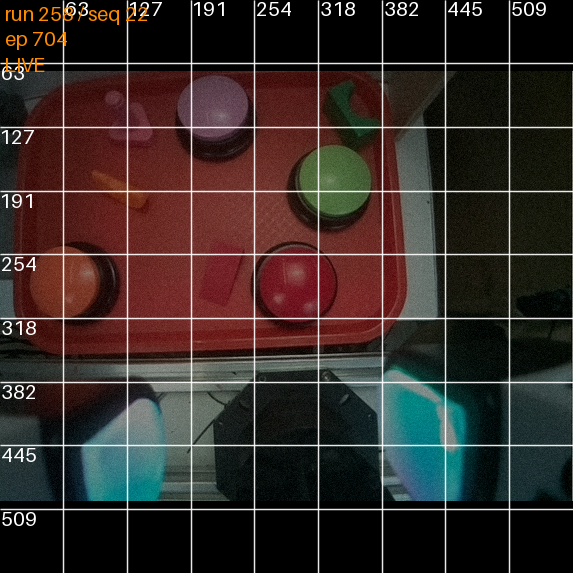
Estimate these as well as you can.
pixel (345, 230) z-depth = 31.5 cm.
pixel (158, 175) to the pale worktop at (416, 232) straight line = 28.8 cm.
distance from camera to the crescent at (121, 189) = 29.0 cm.
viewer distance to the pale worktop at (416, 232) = 32.2 cm.
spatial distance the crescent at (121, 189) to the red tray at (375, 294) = 28.3 cm.
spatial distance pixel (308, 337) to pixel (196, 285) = 12.5 cm.
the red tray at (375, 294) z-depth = 31.2 cm.
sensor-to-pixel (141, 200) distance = 29.2 cm.
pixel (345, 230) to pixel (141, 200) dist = 21.3 cm.
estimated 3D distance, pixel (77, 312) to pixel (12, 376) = 12.0 cm.
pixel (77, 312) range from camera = 27.3 cm.
